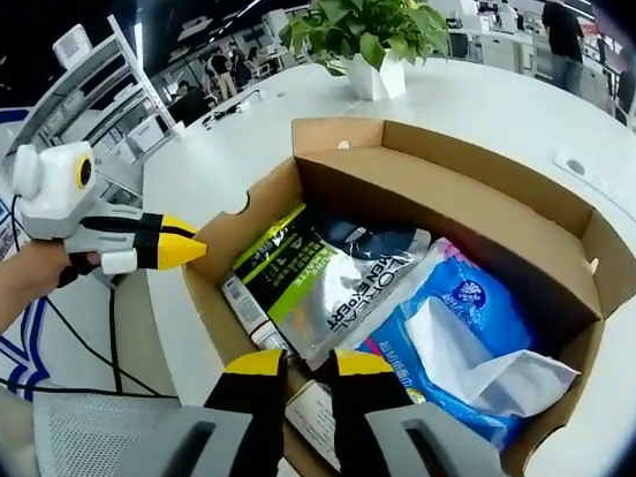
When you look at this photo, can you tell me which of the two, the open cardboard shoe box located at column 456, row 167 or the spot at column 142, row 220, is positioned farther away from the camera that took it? open cardboard shoe box located at column 456, row 167
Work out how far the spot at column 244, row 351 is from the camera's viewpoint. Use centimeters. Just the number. 15.5
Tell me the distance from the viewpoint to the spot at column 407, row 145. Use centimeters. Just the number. 29.2
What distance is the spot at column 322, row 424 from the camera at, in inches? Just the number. 4.0
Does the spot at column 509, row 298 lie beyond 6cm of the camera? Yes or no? yes
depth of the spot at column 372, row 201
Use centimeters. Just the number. 18.5
